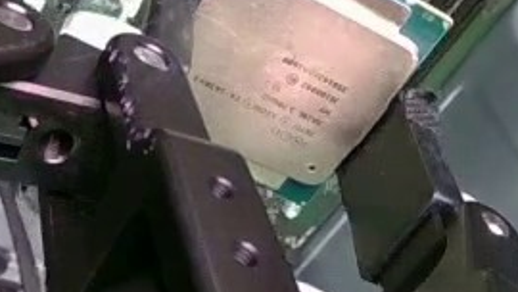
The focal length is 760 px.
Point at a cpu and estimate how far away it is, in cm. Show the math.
Location: (302, 73)
Opposite edges: (196, 3), (384, 112)
Size in pixels = sqrt((384 - 196)^2 + (112 - 3)^2) = 217 px
Real size: about 4.3 cm
Depth = focal length * real size / size in pixels = 760 * 4.3 / 217 = 15.1 cm
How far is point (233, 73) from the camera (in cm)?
14.5
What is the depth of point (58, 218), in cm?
10.9
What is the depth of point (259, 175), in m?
0.159
